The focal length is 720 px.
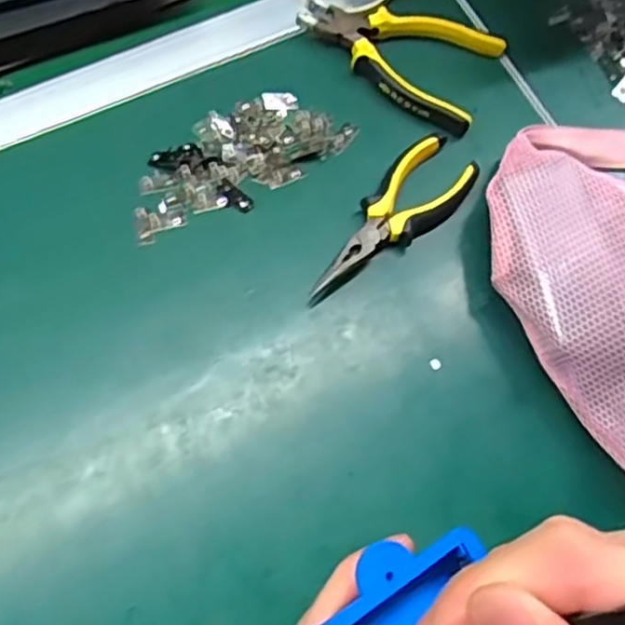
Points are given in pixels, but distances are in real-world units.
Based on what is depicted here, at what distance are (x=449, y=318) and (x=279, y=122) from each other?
0.193m

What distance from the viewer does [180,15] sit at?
0.560 meters

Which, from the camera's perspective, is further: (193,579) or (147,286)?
(147,286)

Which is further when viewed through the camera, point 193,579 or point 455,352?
point 455,352

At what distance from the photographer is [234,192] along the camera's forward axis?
0.520 m

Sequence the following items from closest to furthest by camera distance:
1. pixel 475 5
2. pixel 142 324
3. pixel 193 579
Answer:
pixel 193 579 → pixel 142 324 → pixel 475 5

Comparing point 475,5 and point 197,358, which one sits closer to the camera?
point 197,358

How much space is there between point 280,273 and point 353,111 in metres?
0.141

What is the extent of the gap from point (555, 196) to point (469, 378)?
134 mm

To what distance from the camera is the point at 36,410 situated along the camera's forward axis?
46.5cm

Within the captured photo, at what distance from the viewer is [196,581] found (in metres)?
0.444

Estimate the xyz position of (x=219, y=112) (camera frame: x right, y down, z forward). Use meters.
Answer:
(-0.070, -0.151, 0.538)

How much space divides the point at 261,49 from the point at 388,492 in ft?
1.133

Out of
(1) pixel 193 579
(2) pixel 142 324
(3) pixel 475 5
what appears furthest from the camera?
(3) pixel 475 5

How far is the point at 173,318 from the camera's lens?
1.619 ft

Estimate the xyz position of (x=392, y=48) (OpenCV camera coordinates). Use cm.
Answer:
(6.4, -21.0, 57.1)

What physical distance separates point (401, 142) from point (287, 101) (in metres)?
0.093

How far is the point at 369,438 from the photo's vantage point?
18.48 inches

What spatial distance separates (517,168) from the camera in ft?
1.605

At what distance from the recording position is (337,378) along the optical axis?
48.2 cm

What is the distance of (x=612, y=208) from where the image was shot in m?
0.465

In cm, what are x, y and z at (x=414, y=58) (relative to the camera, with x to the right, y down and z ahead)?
(8.1, -20.2, 57.0)

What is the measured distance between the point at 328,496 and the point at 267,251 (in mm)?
177
